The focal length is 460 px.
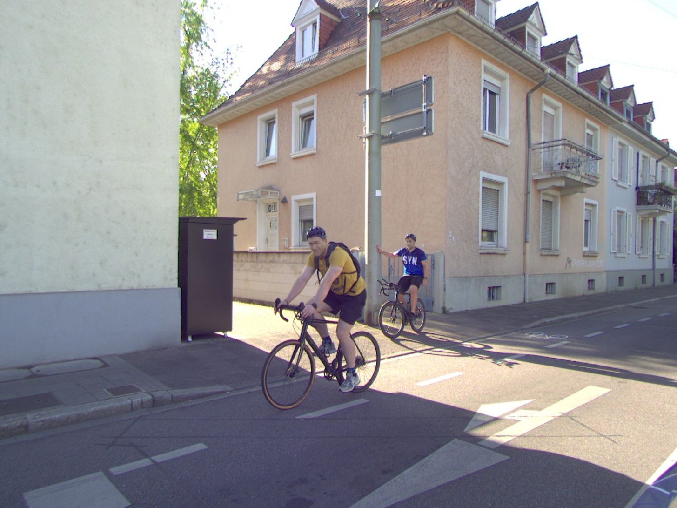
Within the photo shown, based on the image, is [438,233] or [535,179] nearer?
[438,233]

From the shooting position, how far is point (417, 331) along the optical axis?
933 cm

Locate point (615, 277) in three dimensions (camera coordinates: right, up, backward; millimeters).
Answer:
(12359, -1017, -22130)

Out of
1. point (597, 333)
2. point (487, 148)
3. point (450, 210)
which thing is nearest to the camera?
point (597, 333)

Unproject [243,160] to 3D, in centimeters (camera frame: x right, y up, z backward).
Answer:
(-400, 378, -1911)

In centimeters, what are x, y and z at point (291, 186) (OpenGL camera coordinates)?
(-176, 237, -1689)

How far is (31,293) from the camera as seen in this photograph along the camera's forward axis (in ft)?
18.0

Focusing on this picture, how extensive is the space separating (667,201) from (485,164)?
837 inches

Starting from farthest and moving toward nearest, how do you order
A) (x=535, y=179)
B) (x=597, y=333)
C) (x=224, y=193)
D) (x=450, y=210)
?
1. (x=224, y=193)
2. (x=535, y=179)
3. (x=450, y=210)
4. (x=597, y=333)

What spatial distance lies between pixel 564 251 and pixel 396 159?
838 cm

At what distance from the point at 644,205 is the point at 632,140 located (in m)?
3.30

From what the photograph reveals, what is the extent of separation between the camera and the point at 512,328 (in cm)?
1064

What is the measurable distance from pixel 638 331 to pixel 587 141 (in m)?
11.3

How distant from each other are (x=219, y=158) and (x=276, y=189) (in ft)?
15.9

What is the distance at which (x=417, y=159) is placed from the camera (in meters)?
13.1

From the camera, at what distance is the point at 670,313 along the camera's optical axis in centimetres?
1431

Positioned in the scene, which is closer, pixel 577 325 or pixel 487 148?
pixel 577 325

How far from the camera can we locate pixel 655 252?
27081 mm

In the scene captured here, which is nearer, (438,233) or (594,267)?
(438,233)

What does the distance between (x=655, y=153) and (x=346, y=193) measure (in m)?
20.7

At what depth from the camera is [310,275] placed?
5.13 meters

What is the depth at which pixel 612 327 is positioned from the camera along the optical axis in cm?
1103

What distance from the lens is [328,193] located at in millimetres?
15528
